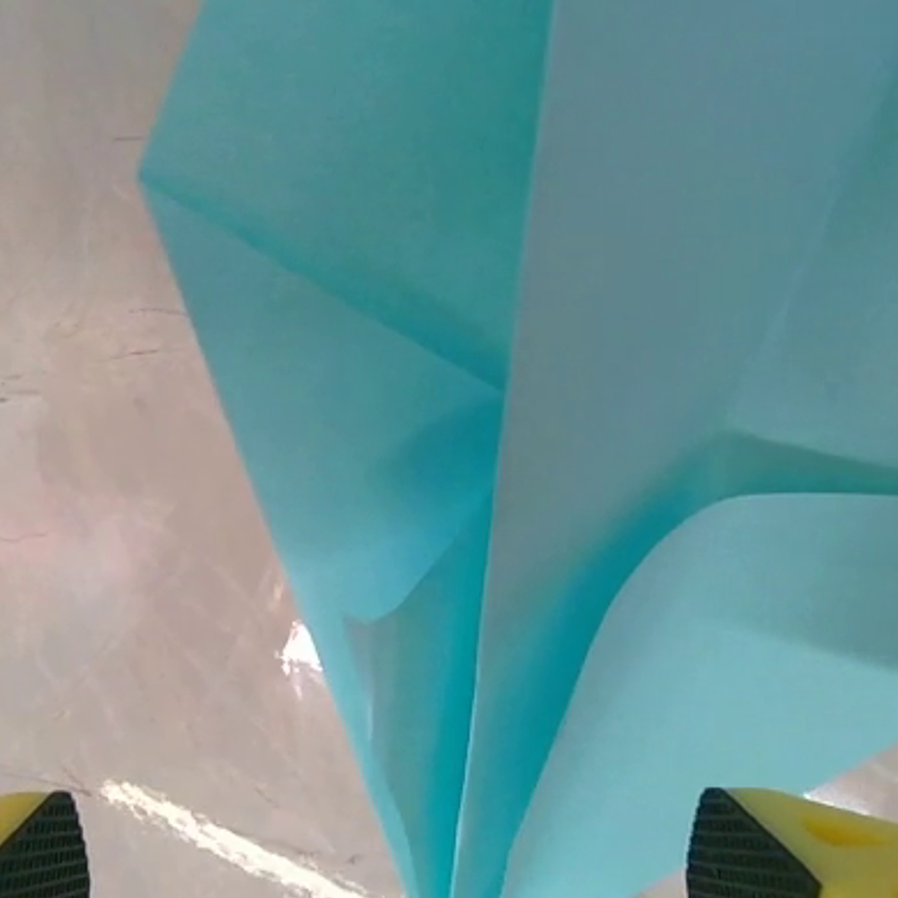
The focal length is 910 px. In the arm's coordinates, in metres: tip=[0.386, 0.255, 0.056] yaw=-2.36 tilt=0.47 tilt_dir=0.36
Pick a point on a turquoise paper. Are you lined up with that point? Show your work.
Turquoise paper: pixel (650, 295)
Going straight down, the gripper lands at: (492, 688)
Offset right in the image ~ 0.017 m
Offset up in the image ~ 0.052 m
Image right, in the arm's axes = (cos(yaw), sin(yaw)) = (cos(-2.36), sin(-2.36)) = (-0.710, -0.704)
Image up, in the arm's axes = (-sin(yaw), cos(yaw)) = (0.704, -0.710)
Move = offset right * image right + offset up * image up = 0.017 * (-0.710, -0.704) + 0.052 * (0.704, -0.710) = (0.025, -0.049) m
Goal = tip + move = (0.386, 0.255) + (0.025, -0.049) = (0.411, 0.206) m
Length of the move = sqrt(0.025**2 + (-0.049)**2) = 0.055 m
Lined up (within 0.02 m)? 0.055 >= 0.02, so no
